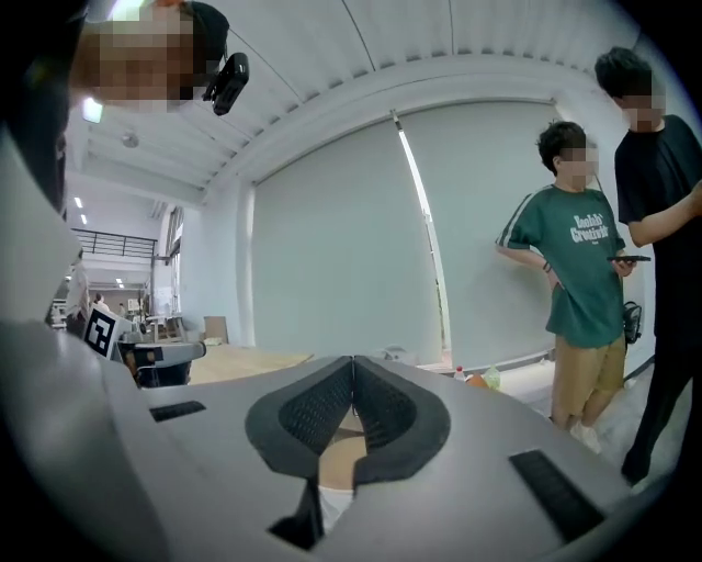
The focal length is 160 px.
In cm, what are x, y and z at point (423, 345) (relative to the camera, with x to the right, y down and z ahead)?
(50.2, 46.7, 105.2)

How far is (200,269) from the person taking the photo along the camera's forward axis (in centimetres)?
202.5

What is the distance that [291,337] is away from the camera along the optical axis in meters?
1.491

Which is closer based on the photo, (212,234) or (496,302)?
(496,302)

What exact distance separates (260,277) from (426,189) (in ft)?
5.783

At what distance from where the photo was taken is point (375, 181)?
1.197m

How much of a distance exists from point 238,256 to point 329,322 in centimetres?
123.9

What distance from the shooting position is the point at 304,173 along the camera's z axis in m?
1.480

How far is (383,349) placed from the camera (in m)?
1.149

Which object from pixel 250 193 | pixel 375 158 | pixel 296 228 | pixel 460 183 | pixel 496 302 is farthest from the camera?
pixel 250 193

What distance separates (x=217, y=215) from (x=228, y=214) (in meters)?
0.373

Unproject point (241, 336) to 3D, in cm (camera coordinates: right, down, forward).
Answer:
(-114.4, 60.8, 148.9)

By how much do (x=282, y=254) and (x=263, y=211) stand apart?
64.0 centimetres

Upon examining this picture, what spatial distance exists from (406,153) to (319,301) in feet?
4.619

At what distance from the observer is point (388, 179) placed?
1.156 m

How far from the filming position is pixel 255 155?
146.0cm

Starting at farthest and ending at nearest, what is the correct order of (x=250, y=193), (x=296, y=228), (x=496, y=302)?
1. (x=250, y=193)
2. (x=296, y=228)
3. (x=496, y=302)

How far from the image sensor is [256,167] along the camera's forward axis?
160.9cm

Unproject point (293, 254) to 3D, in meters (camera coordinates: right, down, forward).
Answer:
(-0.546, -0.225, 1.492)

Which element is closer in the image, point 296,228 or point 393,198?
point 393,198

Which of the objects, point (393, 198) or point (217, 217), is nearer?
point (393, 198)

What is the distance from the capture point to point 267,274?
1633mm

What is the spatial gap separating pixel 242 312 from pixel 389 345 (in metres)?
1.486
